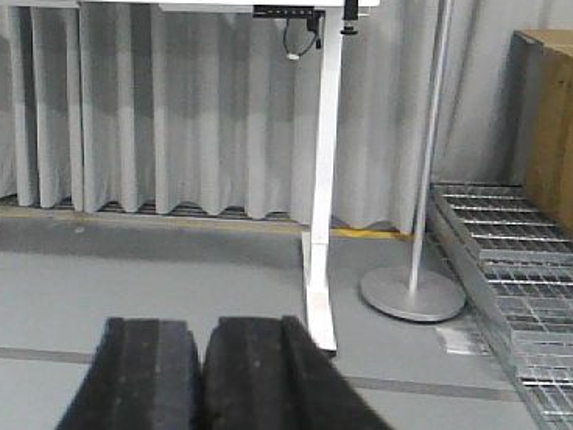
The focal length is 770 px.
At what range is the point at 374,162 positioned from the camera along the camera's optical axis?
2.515m

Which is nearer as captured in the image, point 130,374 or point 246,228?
point 130,374

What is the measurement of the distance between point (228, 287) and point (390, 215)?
687mm

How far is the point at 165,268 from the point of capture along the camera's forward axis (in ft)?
7.366

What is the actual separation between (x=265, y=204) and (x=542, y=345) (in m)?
1.038

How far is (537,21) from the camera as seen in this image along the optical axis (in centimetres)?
247.5

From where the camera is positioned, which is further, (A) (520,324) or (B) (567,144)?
(B) (567,144)

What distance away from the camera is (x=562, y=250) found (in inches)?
80.71

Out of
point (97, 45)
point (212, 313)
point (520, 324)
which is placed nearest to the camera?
point (520, 324)

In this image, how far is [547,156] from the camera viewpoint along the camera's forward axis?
2.238m

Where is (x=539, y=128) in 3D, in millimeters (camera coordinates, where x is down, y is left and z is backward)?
(-249, -712, -2285)

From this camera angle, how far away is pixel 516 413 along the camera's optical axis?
5.697ft

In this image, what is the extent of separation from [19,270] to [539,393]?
1.388 metres

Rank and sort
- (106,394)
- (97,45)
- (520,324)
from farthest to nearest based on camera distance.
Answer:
(97,45) > (520,324) > (106,394)

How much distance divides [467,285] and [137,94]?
44.68 inches

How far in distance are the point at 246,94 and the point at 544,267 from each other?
0.991 meters

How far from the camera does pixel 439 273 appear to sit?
2332 millimetres

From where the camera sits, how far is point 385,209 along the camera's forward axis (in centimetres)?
259.7

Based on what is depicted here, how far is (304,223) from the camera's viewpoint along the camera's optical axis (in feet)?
8.325

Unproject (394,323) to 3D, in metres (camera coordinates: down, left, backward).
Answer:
(0.279, -0.276, -2.065)

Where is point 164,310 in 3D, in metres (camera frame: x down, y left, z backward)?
(0.244, 0.311, -1.955)

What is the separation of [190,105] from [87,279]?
655 mm
